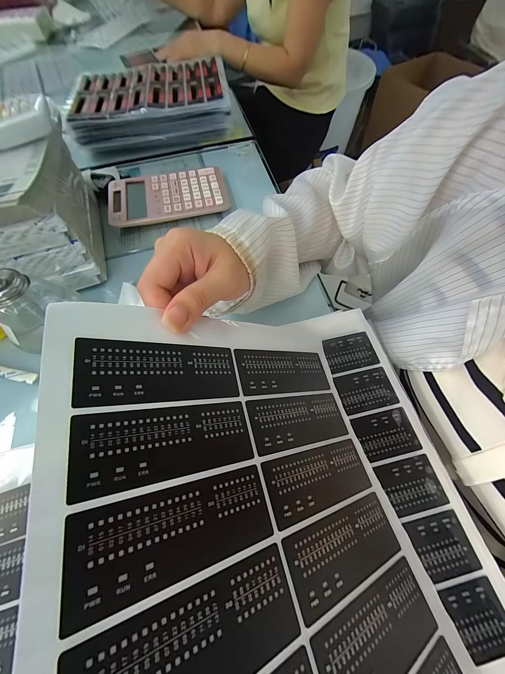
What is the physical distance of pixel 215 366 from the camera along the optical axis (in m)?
0.178

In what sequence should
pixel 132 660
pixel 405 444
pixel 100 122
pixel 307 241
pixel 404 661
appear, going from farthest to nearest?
pixel 100 122
pixel 307 241
pixel 405 444
pixel 404 661
pixel 132 660

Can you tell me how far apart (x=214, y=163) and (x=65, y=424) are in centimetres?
51.8

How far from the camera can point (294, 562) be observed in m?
0.140

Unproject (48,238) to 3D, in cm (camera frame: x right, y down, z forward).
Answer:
(-21.5, -10.3, 27.8)

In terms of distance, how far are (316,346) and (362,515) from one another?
13.8cm

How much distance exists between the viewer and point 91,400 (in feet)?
0.417

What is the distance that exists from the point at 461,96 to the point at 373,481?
0.289 metres

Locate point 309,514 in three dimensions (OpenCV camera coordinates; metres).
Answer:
(0.034, 0.107, 0.160)

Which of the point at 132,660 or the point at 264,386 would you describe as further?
the point at 264,386

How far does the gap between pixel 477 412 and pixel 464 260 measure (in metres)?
0.125

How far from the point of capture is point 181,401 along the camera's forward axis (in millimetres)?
153

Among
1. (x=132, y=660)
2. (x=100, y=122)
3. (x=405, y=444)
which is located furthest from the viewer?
(x=100, y=122)

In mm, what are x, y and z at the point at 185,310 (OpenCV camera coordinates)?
(-43, -17, 168)

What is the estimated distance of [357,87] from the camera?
40.93 inches

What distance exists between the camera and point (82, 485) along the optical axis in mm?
111

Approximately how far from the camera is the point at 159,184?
0.417 m

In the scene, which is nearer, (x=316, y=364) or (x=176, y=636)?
(x=176, y=636)

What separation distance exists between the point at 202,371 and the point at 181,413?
3.0 centimetres

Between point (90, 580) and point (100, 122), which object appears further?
point (100, 122)

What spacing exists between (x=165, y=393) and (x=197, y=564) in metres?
0.080

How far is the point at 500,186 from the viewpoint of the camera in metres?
0.169

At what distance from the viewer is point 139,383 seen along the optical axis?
144 millimetres
